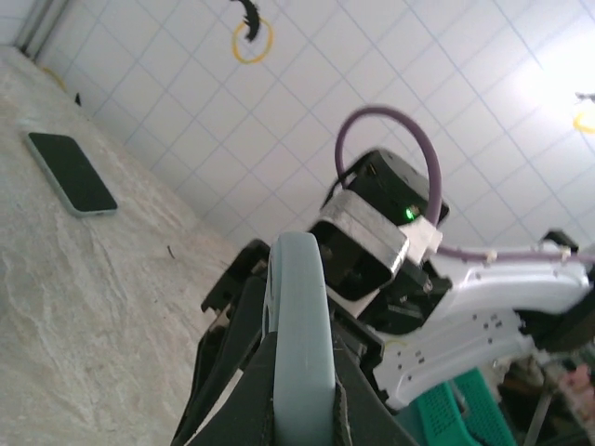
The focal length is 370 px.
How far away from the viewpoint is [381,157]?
245 millimetres

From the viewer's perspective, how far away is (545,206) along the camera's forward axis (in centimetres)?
70.7

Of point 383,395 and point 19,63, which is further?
point 19,63

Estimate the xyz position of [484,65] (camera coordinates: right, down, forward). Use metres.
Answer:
(0.323, -0.273, 0.619)

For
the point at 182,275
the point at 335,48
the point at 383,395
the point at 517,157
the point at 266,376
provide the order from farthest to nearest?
the point at 517,157 > the point at 335,48 > the point at 182,275 > the point at 383,395 > the point at 266,376

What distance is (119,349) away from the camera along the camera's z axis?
413mm

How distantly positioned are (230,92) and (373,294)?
0.602m

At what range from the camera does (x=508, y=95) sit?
2.079 feet

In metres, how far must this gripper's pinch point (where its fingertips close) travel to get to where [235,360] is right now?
0.078

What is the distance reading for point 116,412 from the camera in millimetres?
367

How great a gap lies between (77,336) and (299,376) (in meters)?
0.407

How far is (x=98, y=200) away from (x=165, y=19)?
354mm

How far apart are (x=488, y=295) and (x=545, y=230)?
489mm

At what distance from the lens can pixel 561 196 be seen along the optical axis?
27.38 inches

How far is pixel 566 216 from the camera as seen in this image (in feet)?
2.331

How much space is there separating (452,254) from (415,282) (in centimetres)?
21.2

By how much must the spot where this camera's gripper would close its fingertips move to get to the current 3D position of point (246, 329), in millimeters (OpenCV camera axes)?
(-25, 16, 76)

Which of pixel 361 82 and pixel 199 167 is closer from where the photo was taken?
pixel 361 82

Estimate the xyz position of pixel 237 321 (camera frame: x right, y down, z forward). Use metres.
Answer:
(-0.028, 0.046, 0.172)

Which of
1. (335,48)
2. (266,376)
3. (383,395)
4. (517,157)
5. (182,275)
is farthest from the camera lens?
(517,157)

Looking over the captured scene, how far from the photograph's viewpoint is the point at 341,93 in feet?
2.169

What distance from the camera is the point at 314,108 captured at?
2.218 ft

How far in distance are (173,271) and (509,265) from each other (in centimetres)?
44.9

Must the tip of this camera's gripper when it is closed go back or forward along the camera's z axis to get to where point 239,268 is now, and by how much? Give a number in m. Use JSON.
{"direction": "forward", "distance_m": 0.114}

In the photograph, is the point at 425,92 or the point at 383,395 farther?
the point at 425,92

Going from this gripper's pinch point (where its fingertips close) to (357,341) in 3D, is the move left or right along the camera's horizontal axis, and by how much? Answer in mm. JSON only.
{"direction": "right", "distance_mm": 33}

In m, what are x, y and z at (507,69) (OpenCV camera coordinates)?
(0.361, -0.267, 0.618)
